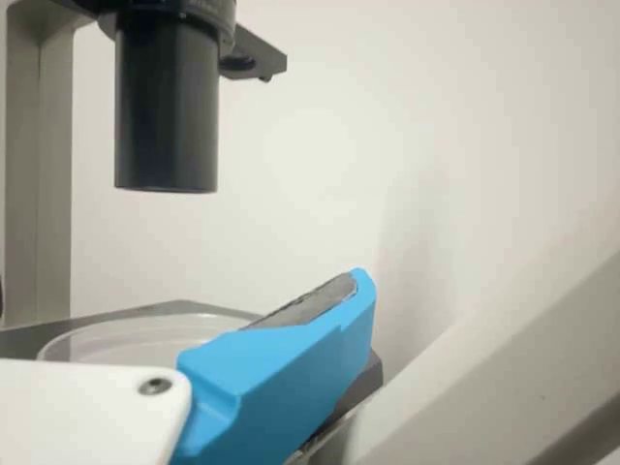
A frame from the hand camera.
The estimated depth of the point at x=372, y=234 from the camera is 42.3 centimetres.
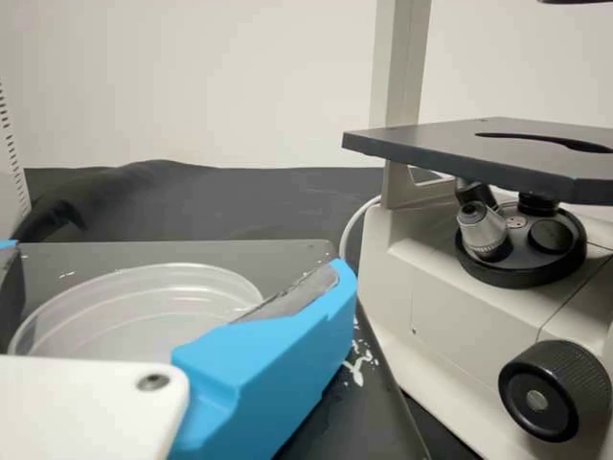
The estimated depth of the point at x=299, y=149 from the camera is 105.1 centimetres.
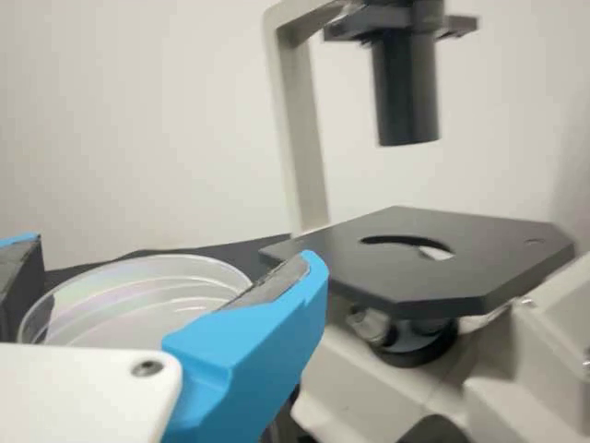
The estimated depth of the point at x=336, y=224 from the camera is 40.4 centimetres.
